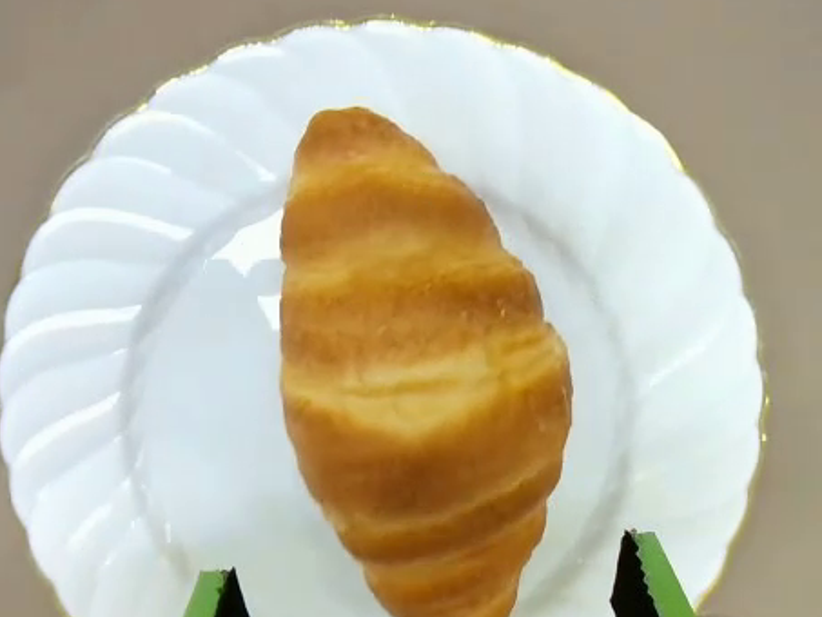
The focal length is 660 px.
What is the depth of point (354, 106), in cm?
14.9
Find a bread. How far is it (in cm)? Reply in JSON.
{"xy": [420, 378], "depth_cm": 13.8}
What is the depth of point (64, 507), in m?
0.185
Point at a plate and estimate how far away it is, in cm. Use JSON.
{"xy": [86, 396], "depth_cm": 17.9}
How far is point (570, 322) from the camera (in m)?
0.174
